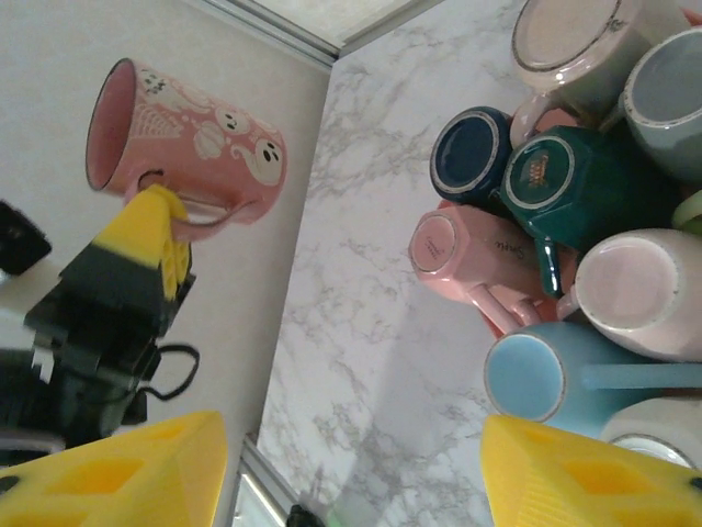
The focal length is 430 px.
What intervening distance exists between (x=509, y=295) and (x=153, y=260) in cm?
26.2

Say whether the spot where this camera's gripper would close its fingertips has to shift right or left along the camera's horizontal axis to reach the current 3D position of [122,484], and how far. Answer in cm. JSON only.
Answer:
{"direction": "left", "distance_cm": 3.6}

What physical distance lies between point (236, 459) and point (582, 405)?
2.315ft

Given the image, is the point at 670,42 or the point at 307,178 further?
the point at 307,178

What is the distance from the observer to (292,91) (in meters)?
0.794

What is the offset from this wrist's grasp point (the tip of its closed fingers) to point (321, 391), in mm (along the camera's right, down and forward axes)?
(-42, 144, 532)

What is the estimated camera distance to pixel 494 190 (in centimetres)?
34.2

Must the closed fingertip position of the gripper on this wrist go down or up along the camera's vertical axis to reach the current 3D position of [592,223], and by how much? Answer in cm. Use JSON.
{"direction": "up", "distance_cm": 6.3}

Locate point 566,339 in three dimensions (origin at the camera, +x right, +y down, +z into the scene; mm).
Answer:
(131, 44, 260)

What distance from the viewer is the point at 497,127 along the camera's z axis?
337mm

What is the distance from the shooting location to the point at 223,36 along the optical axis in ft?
2.358

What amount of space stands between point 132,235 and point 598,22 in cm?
29.0

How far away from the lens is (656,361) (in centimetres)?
25.3

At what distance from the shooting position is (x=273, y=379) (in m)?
0.752

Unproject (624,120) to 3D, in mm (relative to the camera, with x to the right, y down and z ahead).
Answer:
(172, -92, 268)

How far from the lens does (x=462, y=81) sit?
0.503 meters

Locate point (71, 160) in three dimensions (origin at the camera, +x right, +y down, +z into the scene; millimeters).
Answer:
(-399, -152, 611)

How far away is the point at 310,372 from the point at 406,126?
382 mm

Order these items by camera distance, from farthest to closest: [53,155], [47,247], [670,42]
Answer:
[53,155] → [47,247] → [670,42]

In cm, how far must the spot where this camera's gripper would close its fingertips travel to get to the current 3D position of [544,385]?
19.9

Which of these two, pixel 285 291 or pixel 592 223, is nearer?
pixel 592 223

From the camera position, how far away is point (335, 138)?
726mm

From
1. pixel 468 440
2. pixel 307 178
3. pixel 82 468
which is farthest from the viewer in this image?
pixel 307 178

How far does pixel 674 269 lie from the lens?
0.210 m

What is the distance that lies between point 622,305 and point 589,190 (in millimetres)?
70

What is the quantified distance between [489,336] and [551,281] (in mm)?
124

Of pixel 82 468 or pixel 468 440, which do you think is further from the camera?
pixel 468 440
